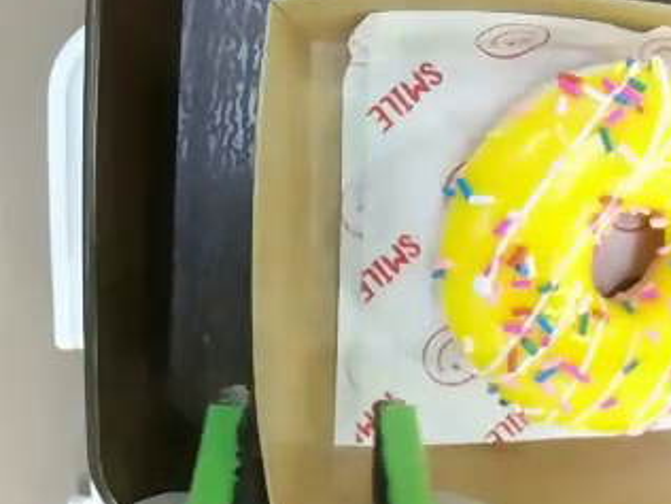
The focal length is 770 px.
Operator: Estimate depth: point x=77, y=496. (in m) Tell me briefly.
Robot: Depth: 0.429 m.
Operator: Is point x=5, y=135 in excess of 0.7 m from the lens? Yes or no?
Robot: No
Operator: How distant is point x=11, y=207 from point x=77, y=496 in m? Tell me briefly.
Robot: approx 0.176 m
Operator: Report the depth value at point x=20, y=337. (in m) Tell me briefly.
Robot: Around 0.422 m.
Operator: 0.6 m — is point x=26, y=475 closer than that to the camera? Yes or no?
Robot: Yes
Operator: What's the z-distance of point x=11, y=207 from the camera in m? Tell me briefly.
Robot: About 0.402 m.
